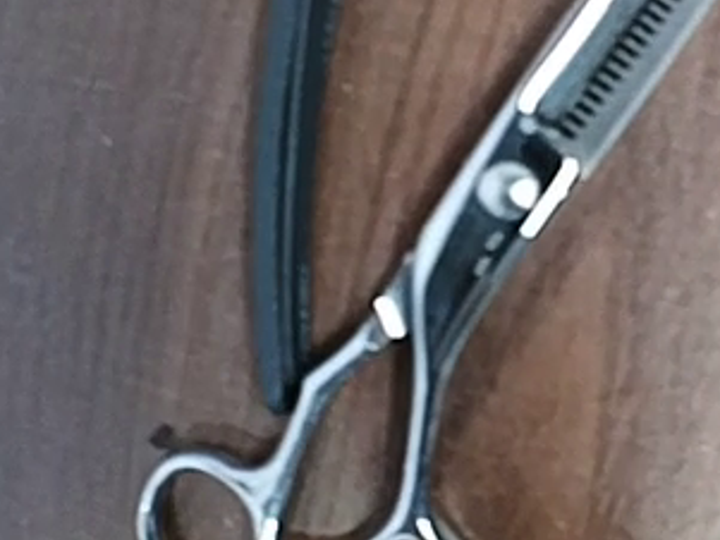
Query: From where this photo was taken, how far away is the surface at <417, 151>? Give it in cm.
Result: about 10.8 cm
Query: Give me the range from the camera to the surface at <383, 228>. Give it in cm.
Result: about 11.0 cm
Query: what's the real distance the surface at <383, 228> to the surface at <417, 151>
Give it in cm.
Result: about 1.1 cm
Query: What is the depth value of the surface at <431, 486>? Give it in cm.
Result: about 11.2 cm
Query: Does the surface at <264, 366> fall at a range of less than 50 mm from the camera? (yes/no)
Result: no
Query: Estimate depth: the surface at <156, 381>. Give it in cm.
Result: about 12.3 cm
